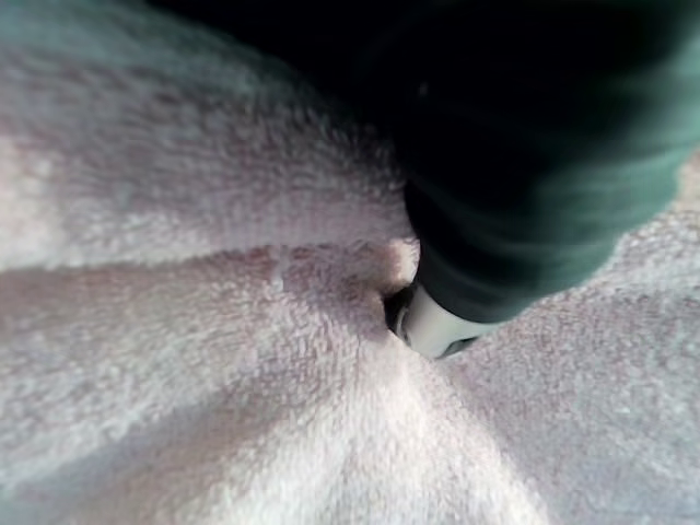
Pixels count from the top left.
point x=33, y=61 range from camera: 0.06m.
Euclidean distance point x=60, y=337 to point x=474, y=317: 0.10m.
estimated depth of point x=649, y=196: 0.06m.
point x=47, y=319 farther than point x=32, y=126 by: 0.02m.
